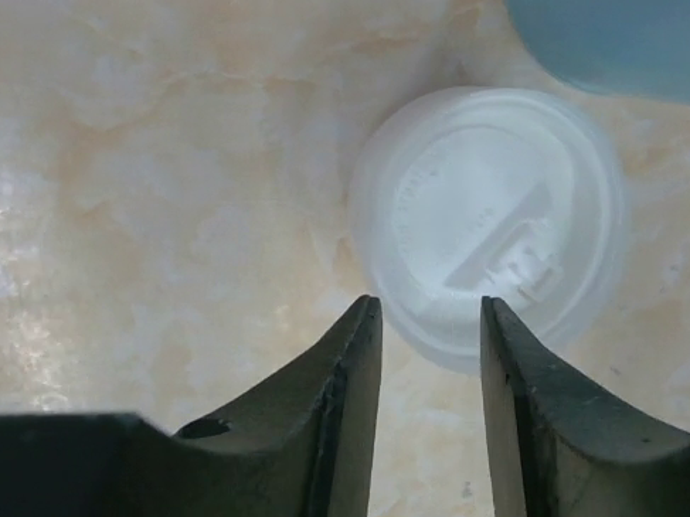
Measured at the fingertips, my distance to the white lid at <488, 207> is 67 millimetres.
